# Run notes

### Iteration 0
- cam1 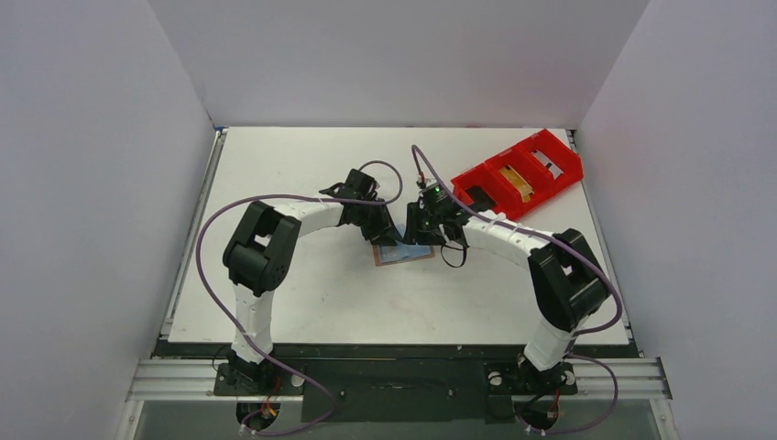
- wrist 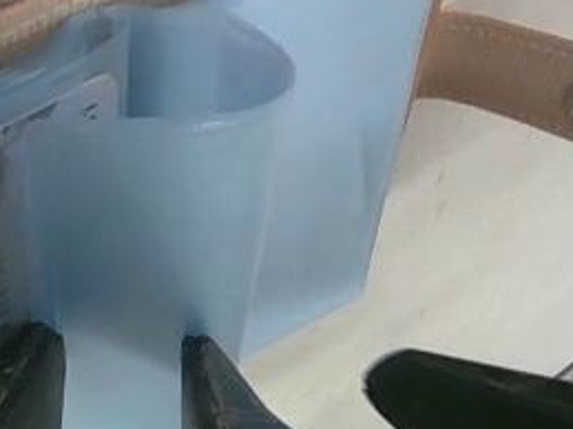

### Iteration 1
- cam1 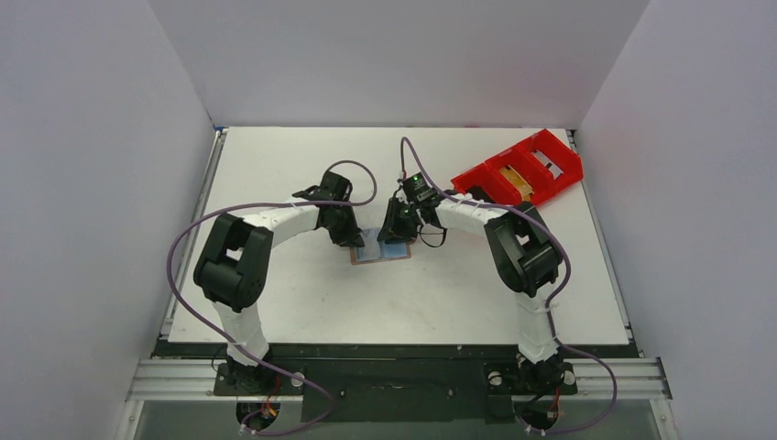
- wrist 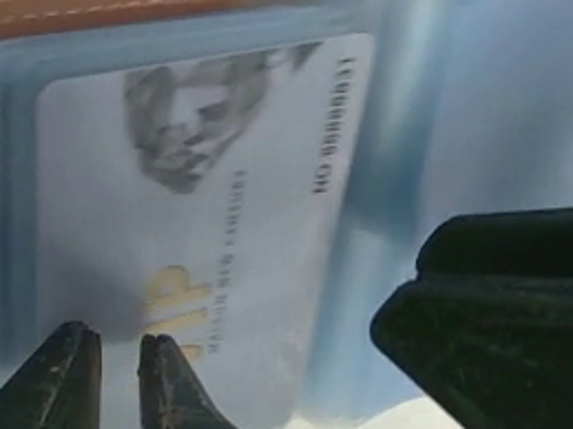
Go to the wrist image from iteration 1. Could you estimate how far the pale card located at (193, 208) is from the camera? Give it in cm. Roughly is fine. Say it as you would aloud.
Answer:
fifteen centimetres
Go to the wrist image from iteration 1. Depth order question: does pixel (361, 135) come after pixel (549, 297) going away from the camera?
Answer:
yes
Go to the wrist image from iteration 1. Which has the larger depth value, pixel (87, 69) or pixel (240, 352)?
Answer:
pixel (240, 352)
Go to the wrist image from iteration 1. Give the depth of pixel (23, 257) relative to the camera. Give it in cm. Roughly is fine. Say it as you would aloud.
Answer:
fourteen centimetres
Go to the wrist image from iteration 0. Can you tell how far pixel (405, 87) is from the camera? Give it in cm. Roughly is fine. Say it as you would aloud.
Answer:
eighteen centimetres
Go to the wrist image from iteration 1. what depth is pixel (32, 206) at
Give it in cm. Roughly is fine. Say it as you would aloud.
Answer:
thirteen centimetres
